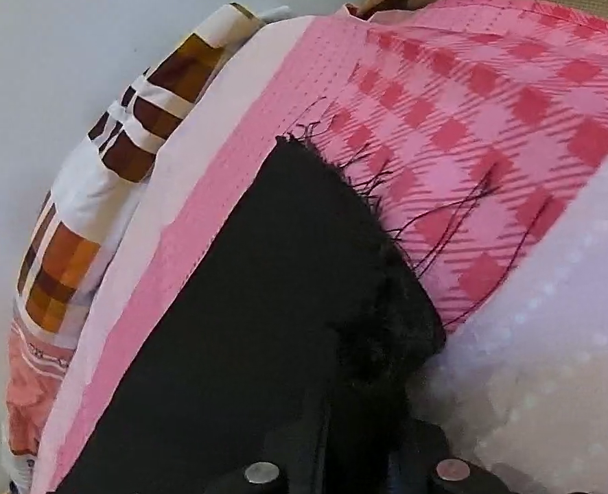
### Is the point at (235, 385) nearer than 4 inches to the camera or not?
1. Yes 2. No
2

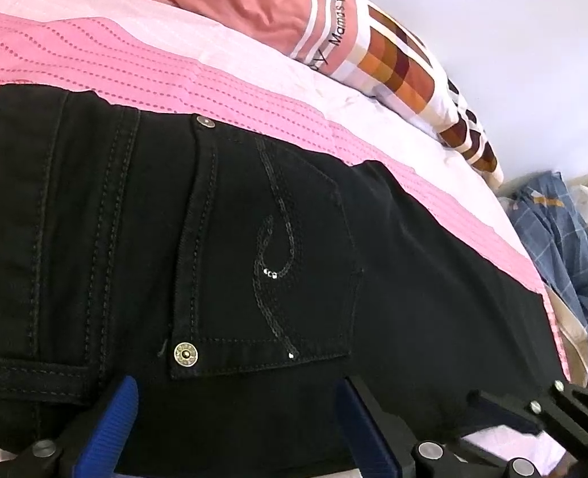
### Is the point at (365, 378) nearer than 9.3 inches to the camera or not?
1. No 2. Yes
2

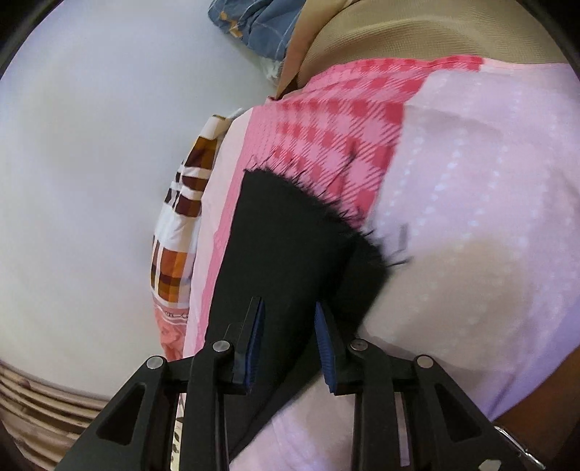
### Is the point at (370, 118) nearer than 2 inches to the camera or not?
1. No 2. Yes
1

